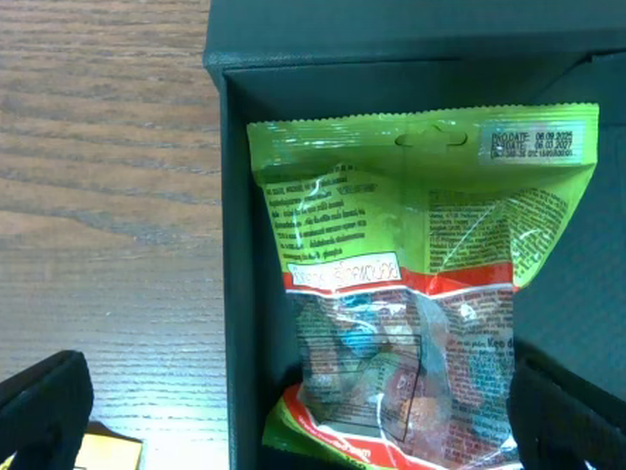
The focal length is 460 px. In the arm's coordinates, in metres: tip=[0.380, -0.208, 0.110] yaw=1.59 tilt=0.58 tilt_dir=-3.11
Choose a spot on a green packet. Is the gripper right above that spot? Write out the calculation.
Green packet: at (422, 201)
Going straight down, the gripper lands at: (293, 324)
Gap right in the picture ~ 0.049 m
Gap up in the picture ~ 0.050 m
Picture right, in the arm's axes = (cos(yaw), sin(yaw)) = (cos(1.59), sin(1.59)) = (-0.019, 1.000)
Picture up, in the arm's axes = (-sin(yaw), cos(yaw)) = (-1.000, -0.019)
Move = gap right * picture right + gap up * picture up = 0.049 * (-0.019, 1.000) + 0.050 * (-1.000, -0.019) = (-0.051, 0.048) m
Target = tip + move = (0.380, -0.208) + (-0.051, 0.048) = (0.329, -0.160) m
Distance to move = sqrt((-0.051)**2 + 0.048**2) = 0.070 m
Lined up (within 0.02 m)? 0.070 >= 0.02, so no
